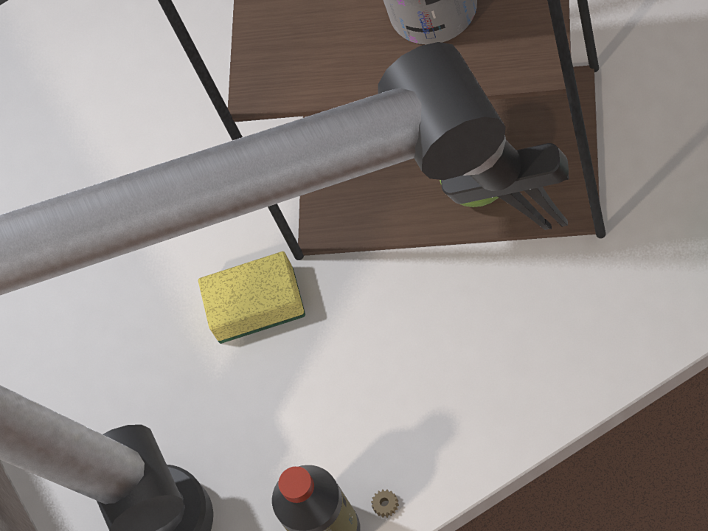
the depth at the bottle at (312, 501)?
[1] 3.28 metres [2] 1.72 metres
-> 2
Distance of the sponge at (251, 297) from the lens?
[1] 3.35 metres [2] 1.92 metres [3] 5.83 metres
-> 2
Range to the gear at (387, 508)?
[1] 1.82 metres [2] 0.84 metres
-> 1
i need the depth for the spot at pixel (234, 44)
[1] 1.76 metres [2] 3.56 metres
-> 1
